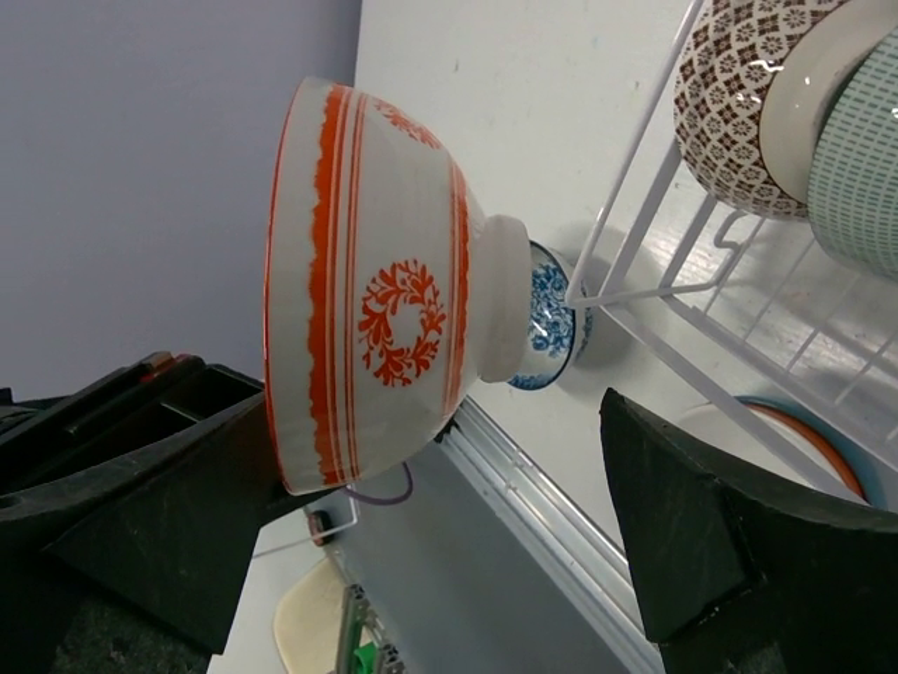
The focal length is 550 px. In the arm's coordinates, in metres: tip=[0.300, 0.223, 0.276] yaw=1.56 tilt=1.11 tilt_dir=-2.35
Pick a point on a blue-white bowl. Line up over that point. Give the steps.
Blue-white bowl: pixel (559, 330)
Where the gripper would land: (853, 311)
Gap right in the image: about -0.207 m
Gap up in the image: about -0.043 m
Image right, in the arm's axes = (cos(yaw), sin(yaw)) = (cos(1.56), sin(1.56)) = (0.011, 1.000)
Image up, in the arm's axes = (-sin(yaw), cos(yaw)) = (-1.000, 0.011)
Move = gap right * image right + gap up * image up = -0.207 * (0.011, 1.000) + (-0.043) * (-1.000, 0.011) = (0.041, -0.207) m
Goal = tip + move = (0.300, 0.223) + (0.041, -0.207) = (0.341, 0.016) m
Length of the move = sqrt(0.041^2 + (-0.207)^2) = 0.211 m
Lined up before moving (within 0.02 m)? 0.211 >= 0.02, so no
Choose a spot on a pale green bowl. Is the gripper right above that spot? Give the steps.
Pale green bowl: pixel (852, 195)
Where the gripper would land: (853, 311)
Gap right in the image: about 0.041 m
Gap up in the image: about 0.055 m
Image right, in the arm's axes = (cos(yaw), sin(yaw)) = (cos(1.56), sin(1.56)) = (0.011, 1.000)
Image up, in the arm's axes = (-sin(yaw), cos(yaw)) = (-1.000, 0.011)
Move = gap right * image right + gap up * image up = 0.041 * (0.011, 1.000) + 0.055 * (-1.000, 0.011) = (-0.055, 0.042) m
Goal = tip + move = (0.300, 0.223) + (-0.055, 0.042) = (0.245, 0.265) m
Length of the move = sqrt((-0.055)^2 + 0.042^2) = 0.069 m
Lined up (within 0.02 m)? 0.069 >= 0.02, so no
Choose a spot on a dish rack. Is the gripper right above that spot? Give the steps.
Dish rack: pixel (749, 281)
Where the gripper would land: (853, 311)
Gap right in the image: about -0.057 m
Gap up in the image: about 0.010 m
Image right, in the arm's axes = (cos(yaw), sin(yaw)) = (cos(1.56), sin(1.56)) = (0.011, 1.000)
Image up, in the arm's axes = (-sin(yaw), cos(yaw)) = (-1.000, 0.011)
Move = gap right * image right + gap up * image up = -0.057 * (0.011, 1.000) + 0.010 * (-1.000, 0.011) = (-0.011, -0.057) m
Goal = tip + move = (0.300, 0.223) + (-0.011, -0.057) = (0.289, 0.166) m
Length of the move = sqrt((-0.011)^2 + (-0.057)^2) = 0.058 m
Lined up (within 0.02 m)? 0.058 >= 0.02, so no
